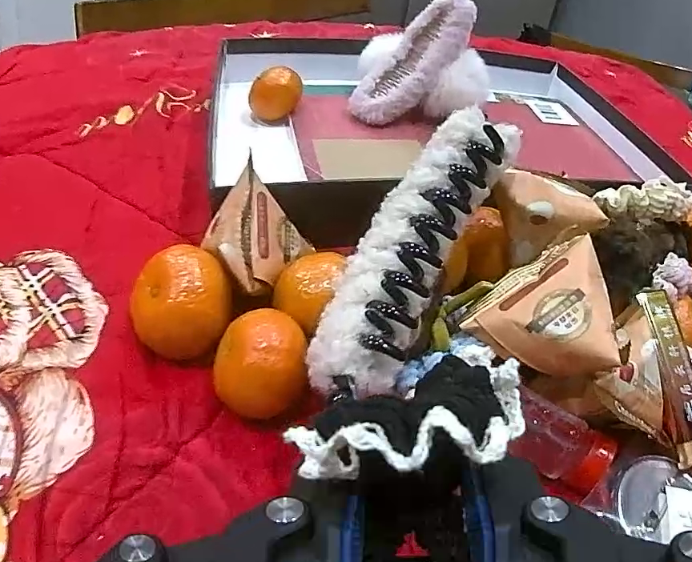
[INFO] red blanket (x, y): (35,157)
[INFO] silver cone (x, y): Not in view.
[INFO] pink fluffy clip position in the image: (412,77)
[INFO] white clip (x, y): (412,253)
